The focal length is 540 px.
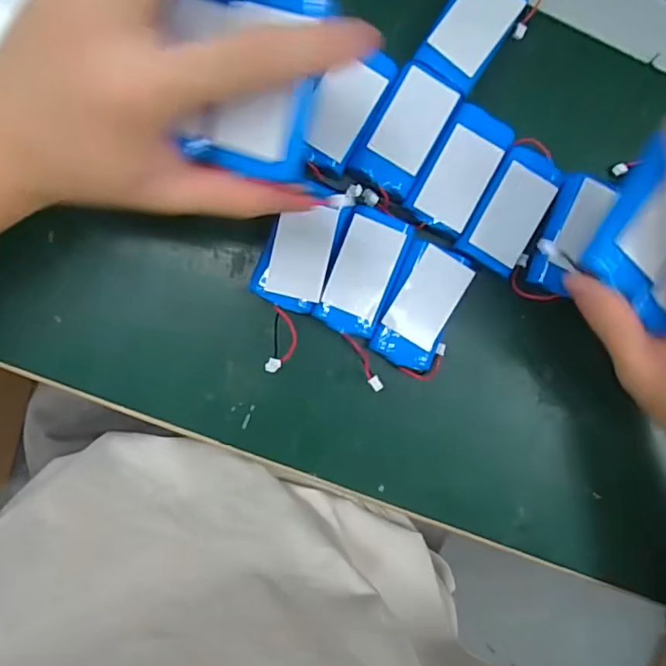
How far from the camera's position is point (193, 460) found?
1.232ft

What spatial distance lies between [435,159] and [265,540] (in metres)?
0.256

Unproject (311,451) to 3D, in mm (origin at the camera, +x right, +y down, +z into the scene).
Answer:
(-12, 68, 310)

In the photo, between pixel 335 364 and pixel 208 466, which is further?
pixel 208 466

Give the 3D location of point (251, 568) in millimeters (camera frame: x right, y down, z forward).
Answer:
(-50, 143, 327)

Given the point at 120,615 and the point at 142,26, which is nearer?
the point at 142,26

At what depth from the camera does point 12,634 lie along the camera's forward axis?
222 mm

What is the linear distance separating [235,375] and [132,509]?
101mm

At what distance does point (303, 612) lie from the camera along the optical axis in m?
0.305

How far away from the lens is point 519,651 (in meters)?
1.096

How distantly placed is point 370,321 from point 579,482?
169 mm

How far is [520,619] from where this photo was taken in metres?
1.102

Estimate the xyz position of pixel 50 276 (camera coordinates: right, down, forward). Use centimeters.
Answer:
(-15.5, -3.1, 29.4)

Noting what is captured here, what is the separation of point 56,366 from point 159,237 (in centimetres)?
9.2

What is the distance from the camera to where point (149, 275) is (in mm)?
305

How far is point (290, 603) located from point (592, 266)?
24.3cm

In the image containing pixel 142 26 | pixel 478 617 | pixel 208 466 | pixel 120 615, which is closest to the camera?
pixel 142 26

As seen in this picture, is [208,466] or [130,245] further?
[208,466]

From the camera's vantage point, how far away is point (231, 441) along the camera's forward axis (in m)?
0.308

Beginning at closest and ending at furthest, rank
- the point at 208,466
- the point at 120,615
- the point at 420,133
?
the point at 120,615 < the point at 420,133 < the point at 208,466

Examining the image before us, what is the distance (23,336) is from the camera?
0.960 feet

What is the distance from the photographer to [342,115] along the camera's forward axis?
285 millimetres
